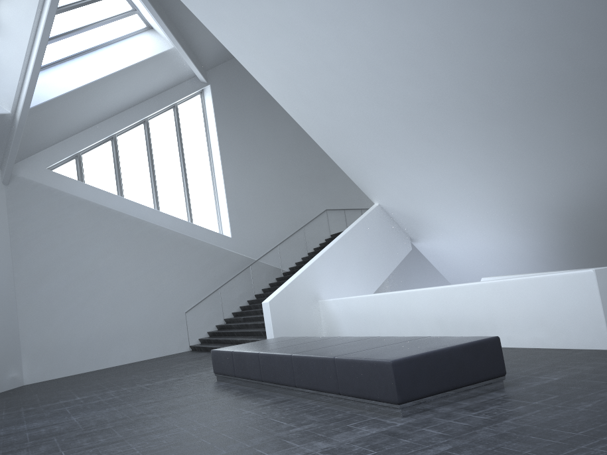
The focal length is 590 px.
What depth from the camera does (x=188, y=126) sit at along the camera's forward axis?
21.8 m

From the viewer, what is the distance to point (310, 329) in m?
14.6

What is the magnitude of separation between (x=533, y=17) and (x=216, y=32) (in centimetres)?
808

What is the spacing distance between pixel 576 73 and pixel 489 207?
587 centimetres

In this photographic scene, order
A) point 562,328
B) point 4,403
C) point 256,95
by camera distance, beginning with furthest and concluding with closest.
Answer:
point 256,95 → point 4,403 → point 562,328

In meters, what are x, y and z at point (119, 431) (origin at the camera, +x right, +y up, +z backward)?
(-2.31, -2.55, -7.34)

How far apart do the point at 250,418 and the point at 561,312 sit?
4745 millimetres

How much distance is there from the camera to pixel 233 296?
21.1 metres

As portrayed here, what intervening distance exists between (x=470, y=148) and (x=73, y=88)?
36.3ft

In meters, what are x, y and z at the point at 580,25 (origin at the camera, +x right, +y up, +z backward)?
(3.59, 2.62, -7.67)

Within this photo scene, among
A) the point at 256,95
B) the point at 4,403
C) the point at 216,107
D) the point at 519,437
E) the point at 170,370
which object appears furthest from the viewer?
the point at 256,95

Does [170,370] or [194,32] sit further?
[194,32]

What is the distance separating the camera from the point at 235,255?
21490 millimetres

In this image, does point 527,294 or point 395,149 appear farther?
point 395,149

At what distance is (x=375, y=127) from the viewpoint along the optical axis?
13.7 meters

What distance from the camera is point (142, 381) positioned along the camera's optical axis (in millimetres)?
12590

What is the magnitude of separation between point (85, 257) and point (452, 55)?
12.6 metres

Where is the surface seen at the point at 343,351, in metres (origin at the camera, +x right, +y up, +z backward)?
(0.50, -1.54, -7.28)

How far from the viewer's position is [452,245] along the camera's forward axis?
1790 centimetres

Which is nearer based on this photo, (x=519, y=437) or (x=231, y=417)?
(x=519, y=437)

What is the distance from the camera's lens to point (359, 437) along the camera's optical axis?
17.6 ft

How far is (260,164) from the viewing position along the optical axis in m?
23.1

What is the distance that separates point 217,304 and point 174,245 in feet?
8.45
